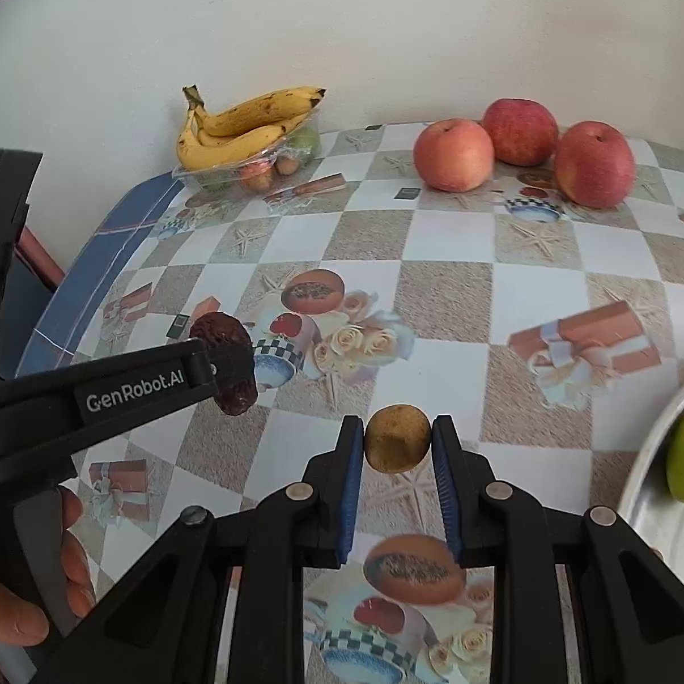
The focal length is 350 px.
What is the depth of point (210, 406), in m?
0.225
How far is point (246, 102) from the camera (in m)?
0.311
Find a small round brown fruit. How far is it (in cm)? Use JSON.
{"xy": [396, 437], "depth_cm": 11.6}
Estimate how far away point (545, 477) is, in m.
0.163
